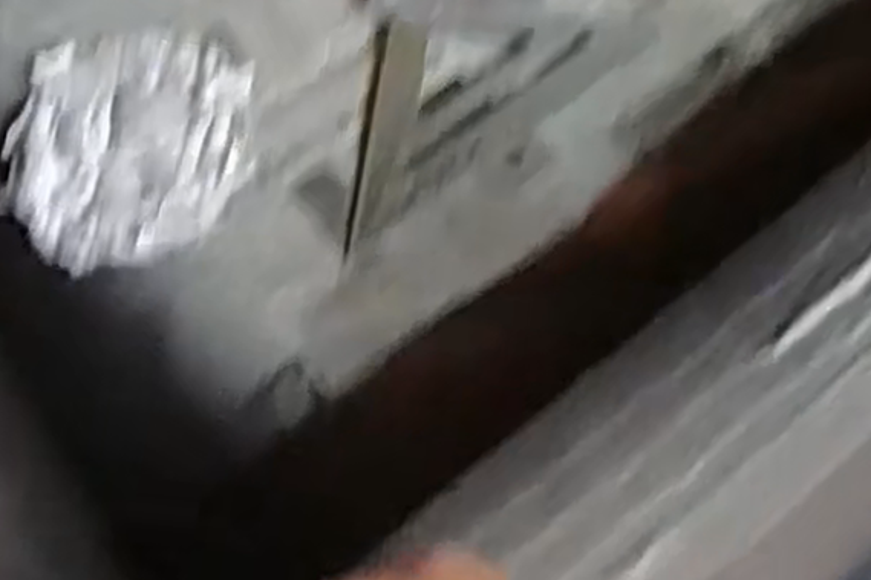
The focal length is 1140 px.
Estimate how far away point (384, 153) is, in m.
0.718
